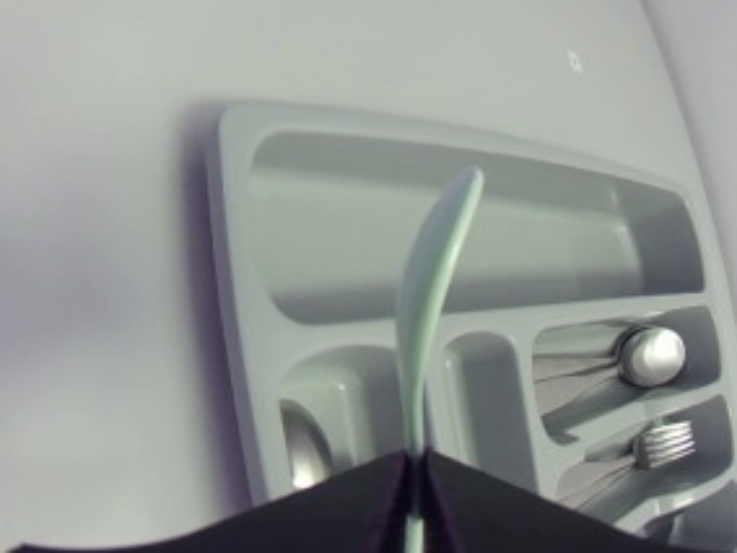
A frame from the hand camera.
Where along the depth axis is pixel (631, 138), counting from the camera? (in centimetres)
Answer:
about 49.4 centimetres
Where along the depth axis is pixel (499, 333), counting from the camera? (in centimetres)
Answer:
about 23.8 centimetres
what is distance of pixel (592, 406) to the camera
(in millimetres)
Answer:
about 332 millimetres
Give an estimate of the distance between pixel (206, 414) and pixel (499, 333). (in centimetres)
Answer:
about 12.1 centimetres
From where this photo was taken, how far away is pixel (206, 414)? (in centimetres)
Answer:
about 20.2 centimetres
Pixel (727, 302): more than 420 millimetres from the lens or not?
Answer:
yes
